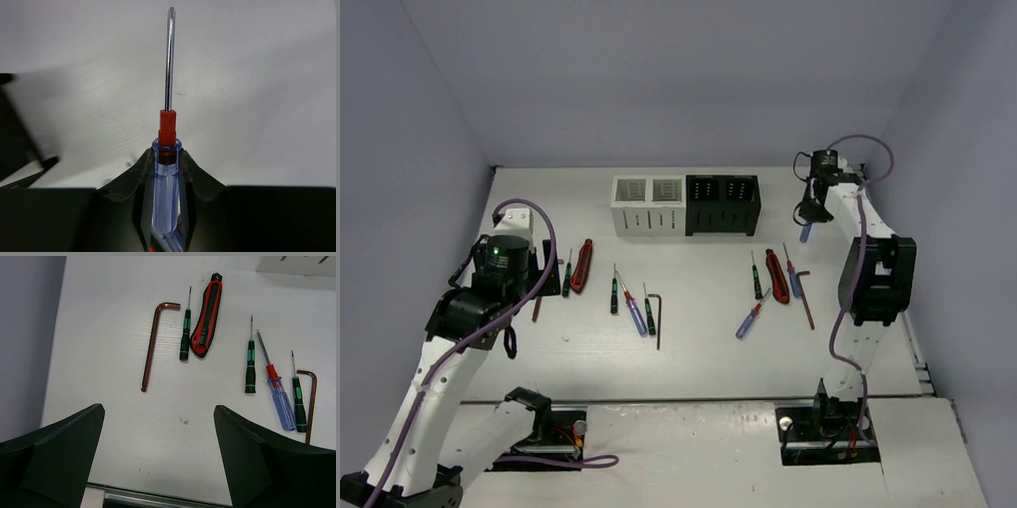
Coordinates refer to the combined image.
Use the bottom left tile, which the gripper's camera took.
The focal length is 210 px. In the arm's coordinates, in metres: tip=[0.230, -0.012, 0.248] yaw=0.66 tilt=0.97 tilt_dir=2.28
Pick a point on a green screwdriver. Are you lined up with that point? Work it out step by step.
Green screwdriver: pixel (185, 337)
Spot straight below the gripper: (172, 405)
Error right in the image ≈ 0.024 m
Error up in the image ≈ 0.124 m
Image right, in the arm's axes = (cos(yaw), sin(yaw)) = (cos(0.66), sin(0.66)) = (0.790, 0.613)
Image up, in the arm's axes = (-sin(yaw), cos(yaw)) = (-0.613, 0.790)
Move = error right · image right + error up · image up = 0.024 · (0.790, 0.613) + 0.124 · (-0.613, 0.790) = (-0.057, 0.113) m
Goal = tip + move = (0.230, -0.012) + (-0.057, 0.113) = (0.173, 0.101) m
Distance to move = √((-0.057)² + 0.113²) = 0.127 m
Lined up (within 0.02 m)? 0.127 ≥ 0.02, so no
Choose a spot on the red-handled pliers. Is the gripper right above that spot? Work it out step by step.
Red-handled pliers: pixel (207, 316)
Spot straight below the gripper: (172, 405)
Error right in the image ≈ 0.065 m
Error up in the image ≈ 0.162 m
Image right, in the arm's axes = (cos(yaw), sin(yaw)) = (cos(0.66), sin(0.66)) = (0.790, 0.613)
Image up, in the arm's axes = (-sin(yaw), cos(yaw)) = (-0.613, 0.790)
Move = error right · image right + error up · image up = 0.065 · (0.790, 0.613) + 0.162 · (-0.613, 0.790) = (-0.048, 0.168) m
Goal = tip + move = (0.230, -0.012) + (-0.048, 0.168) = (0.182, 0.156) m
Distance to move = √((-0.048)² + 0.168²) = 0.175 m
Lined up (within 0.02 m)? 0.175 ≥ 0.02, so no
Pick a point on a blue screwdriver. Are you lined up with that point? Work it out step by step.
Blue screwdriver: pixel (277, 395)
Spot straight below the gripper: (172, 405)
Error right in the image ≈ 0.185 m
Error up in the image ≈ 0.018 m
Image right, in the arm's axes = (cos(yaw), sin(yaw)) = (cos(0.66), sin(0.66)) = (0.790, 0.613)
Image up, in the arm's axes = (-sin(yaw), cos(yaw)) = (-0.613, 0.790)
Move = error right · image right + error up · image up = 0.185 · (0.790, 0.613) + 0.018 · (-0.613, 0.790) = (0.135, 0.128) m
Goal = tip + move = (0.230, -0.012) + (0.135, 0.128) = (0.365, 0.116) m
Distance to move = √(0.135² + 0.128²) = 0.186 m
Lined up (within 0.02 m)? 0.186 ≥ 0.02, so no
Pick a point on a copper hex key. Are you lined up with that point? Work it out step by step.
Copper hex key: pixel (153, 341)
Spot straight below the gripper: (172, 405)
Error right in the image ≈ -0.037 m
Error up in the image ≈ 0.121 m
Image right, in the arm's axes = (cos(yaw), sin(yaw)) = (cos(0.66), sin(0.66)) = (0.790, 0.613)
Image up, in the arm's axes = (-sin(yaw), cos(yaw)) = (-0.613, 0.790)
Move = error right · image right + error up · image up = -0.037 · (0.790, 0.613) + 0.121 · (-0.613, 0.790) = (-0.103, 0.073) m
Goal = tip + move = (0.230, -0.012) + (-0.103, 0.073) = (0.127, 0.061) m
Distance to move = √((-0.103)² + 0.073²) = 0.126 m
Lined up (within 0.02 m)? 0.126 ≥ 0.02, so no
